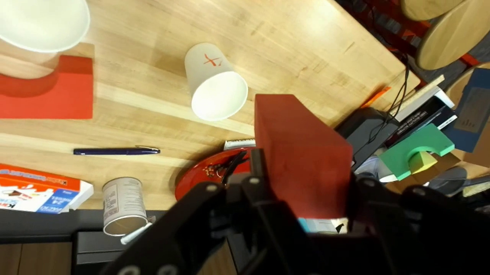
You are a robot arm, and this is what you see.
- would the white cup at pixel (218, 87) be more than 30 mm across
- yep
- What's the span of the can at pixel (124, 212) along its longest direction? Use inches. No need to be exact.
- It's 4 in long.
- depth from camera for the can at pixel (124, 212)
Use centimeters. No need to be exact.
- Maybe 52 cm.
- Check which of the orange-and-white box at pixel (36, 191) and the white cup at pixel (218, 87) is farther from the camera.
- The orange-and-white box sits farther back.
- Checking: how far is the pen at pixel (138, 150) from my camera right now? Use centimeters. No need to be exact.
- About 50 cm.
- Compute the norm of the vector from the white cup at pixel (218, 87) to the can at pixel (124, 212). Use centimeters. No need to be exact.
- Somewhere around 32 cm.
